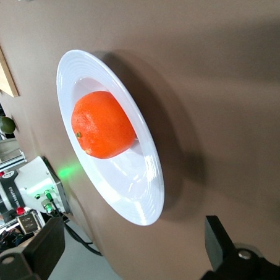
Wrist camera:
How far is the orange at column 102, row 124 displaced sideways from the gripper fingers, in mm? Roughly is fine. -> left: 37
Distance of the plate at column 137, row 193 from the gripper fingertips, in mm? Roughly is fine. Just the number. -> 128
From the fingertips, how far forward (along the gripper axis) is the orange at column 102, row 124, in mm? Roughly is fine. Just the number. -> 83
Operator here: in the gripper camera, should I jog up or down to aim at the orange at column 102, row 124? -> up
